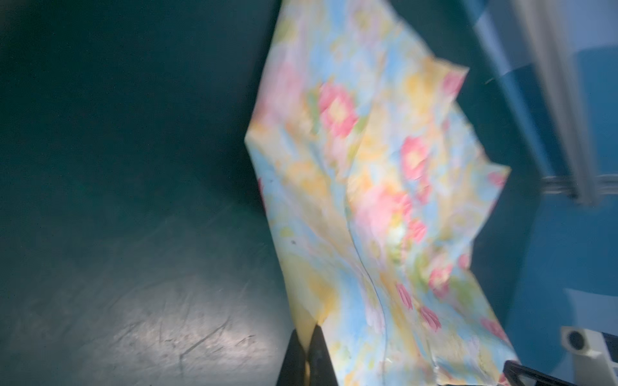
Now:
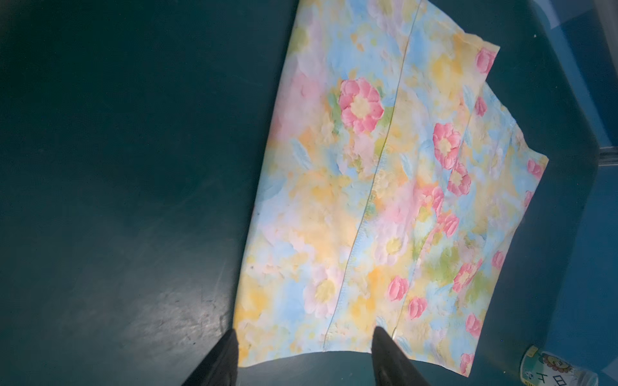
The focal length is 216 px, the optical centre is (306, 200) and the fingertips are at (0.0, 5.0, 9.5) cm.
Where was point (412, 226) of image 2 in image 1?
[385, 231]
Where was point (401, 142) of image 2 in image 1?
[372, 150]
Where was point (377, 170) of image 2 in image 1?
[348, 175]
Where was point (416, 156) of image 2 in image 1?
[385, 165]
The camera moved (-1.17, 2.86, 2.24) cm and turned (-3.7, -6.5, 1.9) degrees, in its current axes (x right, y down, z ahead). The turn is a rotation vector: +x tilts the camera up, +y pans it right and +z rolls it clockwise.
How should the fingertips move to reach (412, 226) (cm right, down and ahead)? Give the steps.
Same point in image 1: (385, 231)
Lens distortion: small, but non-square pixels can throw off triangulation
Estimated depth ~ 25.3 cm
Right of the camera ~ 12.4 cm
Down from the camera ~ 2.8 cm
Offset = (right, down, depth) - fingertips = (12.4, 2.8, 25.3) - (0.0, 5.0, 9.5) = (12.4, -2.2, 15.8) cm
Between the fingers? no
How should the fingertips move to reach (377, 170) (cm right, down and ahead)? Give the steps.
Same point in image 1: (348, 175)
Lens distortion: small, but non-square pixels can throw off triangulation
Estimated depth ~ 21.9 cm
Right of the camera ~ 7.2 cm
Down from the camera ~ -2.8 cm
Offset = (right, down, depth) - fingertips = (7.2, -2.8, 21.9) - (0.0, 5.0, 9.5) = (7.2, -7.8, 12.4) cm
Between the fingers? no
